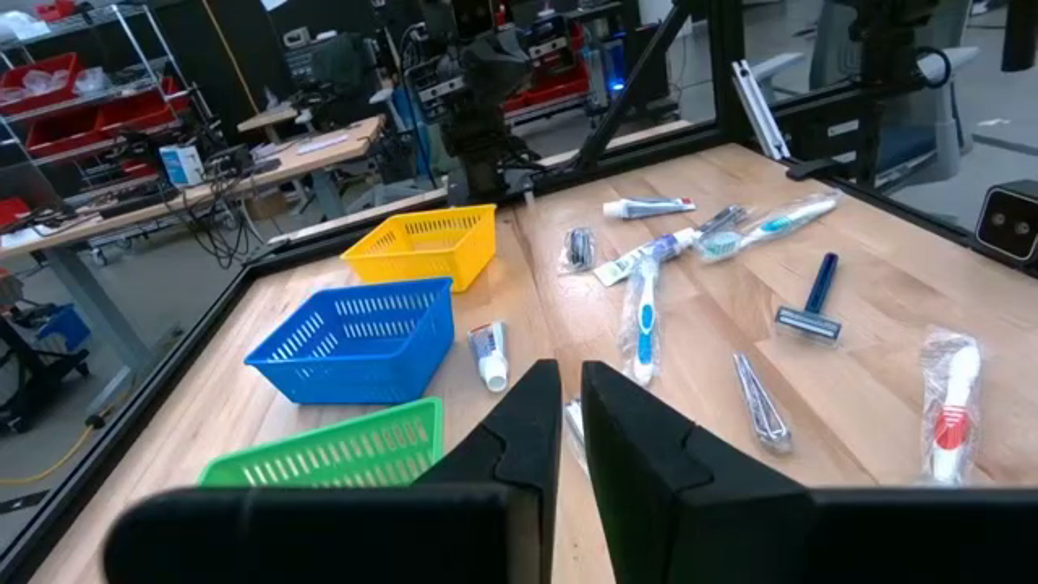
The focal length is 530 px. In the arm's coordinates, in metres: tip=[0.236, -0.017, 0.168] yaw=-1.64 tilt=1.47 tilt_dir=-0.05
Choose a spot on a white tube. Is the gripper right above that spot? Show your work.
White tube: pixel (484, 334)
Spot straight below the gripper: below the image
Gap right in the image ≈ -0.082 m
Gap up in the image ≈ 0.302 m
Image right, in the arm's axes = (cos(yaw), sin(yaw)) = (cos(-1.64), sin(-1.64)) = (-0.069, -0.998)
Image up, in the arm's axes = (-sin(yaw), cos(yaw)) = (0.998, -0.069)
Move = gap right · image right + gap up · image up = -0.082 · (-0.069, -0.998) + 0.302 · (0.998, -0.069) = (0.307, 0.061) m
New position = tip + move = (0.236, -0.017) + (0.307, 0.061) = (0.543, 0.044) m
Distance to move = √(0.307² + 0.061²) = 0.313 m
Lined up (within 0.02 m)? 0.313 ≥ 0.02, so no
